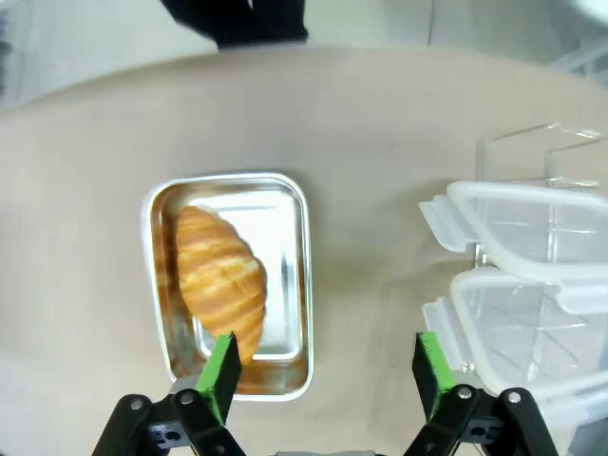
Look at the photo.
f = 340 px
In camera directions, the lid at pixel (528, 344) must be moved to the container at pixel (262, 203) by 0.28 meters left, 0.15 meters up and 0.01 meters back.
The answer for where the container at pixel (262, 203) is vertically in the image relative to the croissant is up.
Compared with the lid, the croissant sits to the left in the photo.
